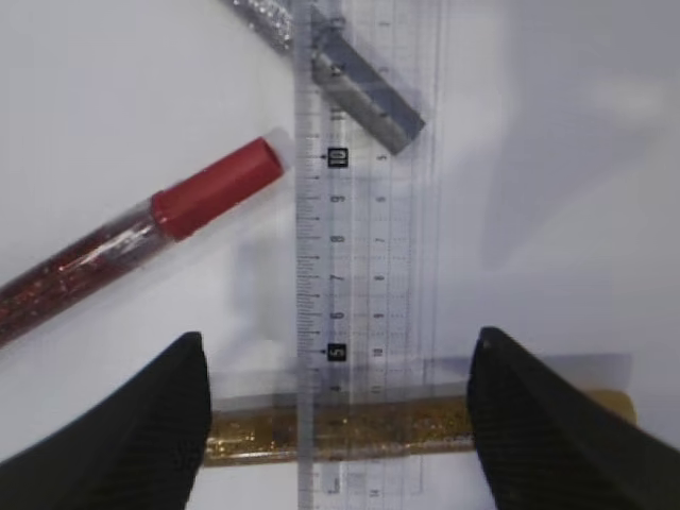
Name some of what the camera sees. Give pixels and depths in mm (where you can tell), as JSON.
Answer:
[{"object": "gold glitter glue", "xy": [425, 425], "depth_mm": 143}, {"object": "clear ruler", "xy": [367, 244]}]

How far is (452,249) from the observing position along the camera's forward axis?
0.14 m

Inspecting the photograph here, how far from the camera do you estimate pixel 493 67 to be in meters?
0.14

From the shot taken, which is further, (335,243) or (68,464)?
(335,243)

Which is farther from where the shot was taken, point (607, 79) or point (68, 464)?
point (607, 79)

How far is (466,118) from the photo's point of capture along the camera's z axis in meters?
0.14

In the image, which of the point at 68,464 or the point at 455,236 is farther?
the point at 455,236

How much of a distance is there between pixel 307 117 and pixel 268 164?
1.5 centimetres

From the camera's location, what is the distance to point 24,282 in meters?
0.14

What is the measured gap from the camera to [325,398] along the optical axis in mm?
143

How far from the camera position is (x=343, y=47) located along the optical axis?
0.12 meters

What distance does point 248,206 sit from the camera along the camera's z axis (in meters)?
0.14

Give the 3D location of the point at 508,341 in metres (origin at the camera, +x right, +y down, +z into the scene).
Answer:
(0.034, 0.022, 0.108)

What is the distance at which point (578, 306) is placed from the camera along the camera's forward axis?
0.477 ft

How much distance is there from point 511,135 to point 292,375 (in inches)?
3.58

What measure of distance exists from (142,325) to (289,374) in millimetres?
45

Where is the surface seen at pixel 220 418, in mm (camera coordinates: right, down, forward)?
(-35, 52, 150)

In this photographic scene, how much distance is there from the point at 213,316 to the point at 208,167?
0.04 m
